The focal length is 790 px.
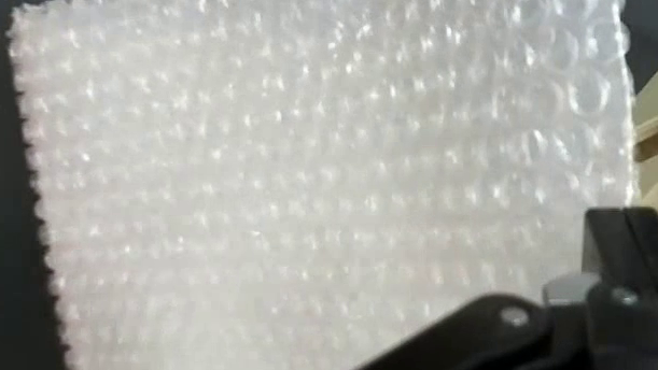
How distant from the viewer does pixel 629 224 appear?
0.149 m

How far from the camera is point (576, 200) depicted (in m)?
0.187

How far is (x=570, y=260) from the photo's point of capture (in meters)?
0.190

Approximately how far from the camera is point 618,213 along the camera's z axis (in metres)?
0.154

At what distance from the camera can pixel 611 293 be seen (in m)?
0.121

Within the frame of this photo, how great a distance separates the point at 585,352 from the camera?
11.2 centimetres

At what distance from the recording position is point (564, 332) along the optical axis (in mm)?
121

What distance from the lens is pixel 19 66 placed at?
0.356 meters
